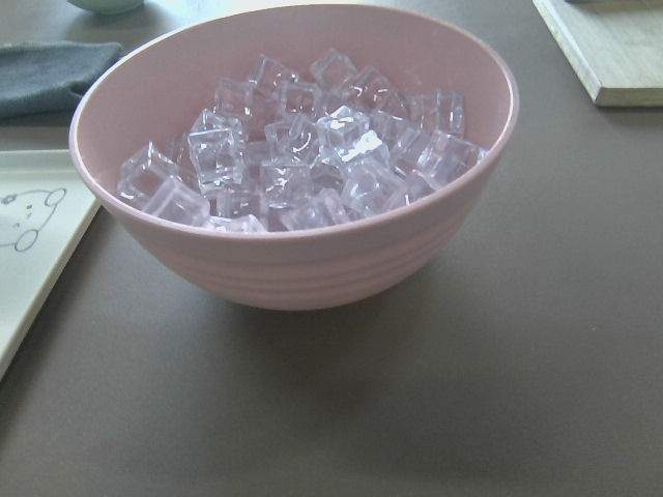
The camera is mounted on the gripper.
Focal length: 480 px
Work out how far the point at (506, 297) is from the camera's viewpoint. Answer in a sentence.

The depth at the point at (506, 297) is 24.7 centimetres.

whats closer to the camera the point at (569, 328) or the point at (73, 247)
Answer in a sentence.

Of the point at (569, 328) and the point at (73, 247), the shallower in depth is the point at (569, 328).

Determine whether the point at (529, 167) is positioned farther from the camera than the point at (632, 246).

Yes

